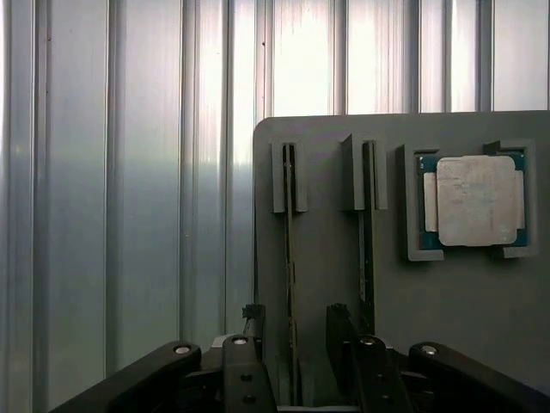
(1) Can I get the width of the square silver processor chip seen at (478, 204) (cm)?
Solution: 3.9 centimeters
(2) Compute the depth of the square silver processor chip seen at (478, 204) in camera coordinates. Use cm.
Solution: 16.0 centimeters
